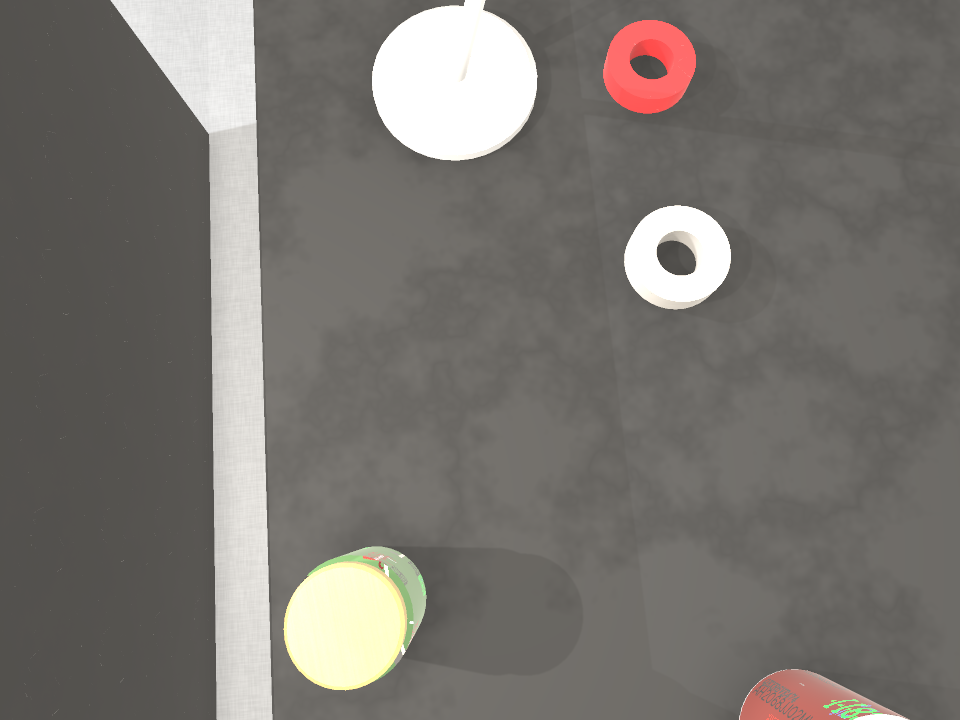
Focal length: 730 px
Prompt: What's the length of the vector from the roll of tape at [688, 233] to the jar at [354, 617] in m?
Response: 0.325 metres

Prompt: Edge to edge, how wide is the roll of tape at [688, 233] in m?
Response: 0.072 metres

